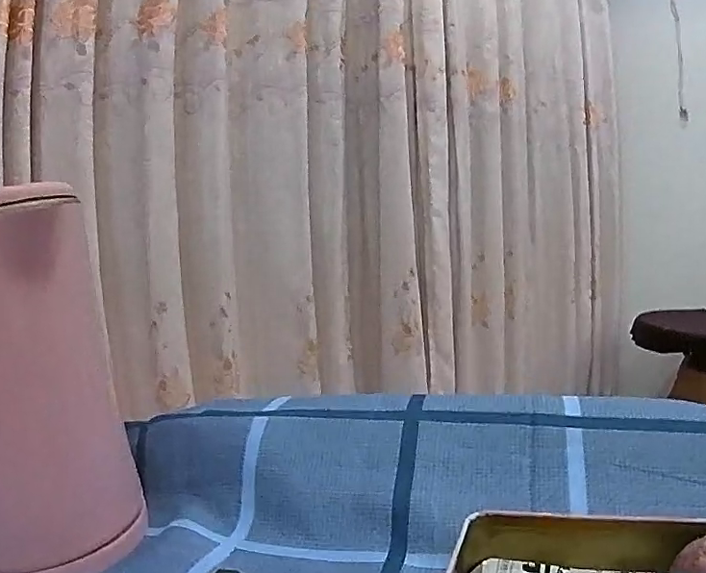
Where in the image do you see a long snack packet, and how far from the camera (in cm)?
I can't answer that: there isn't a long snack packet in the photo.
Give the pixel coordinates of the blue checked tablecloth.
(349, 487)
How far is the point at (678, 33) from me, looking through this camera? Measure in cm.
I'd estimate 217 cm.
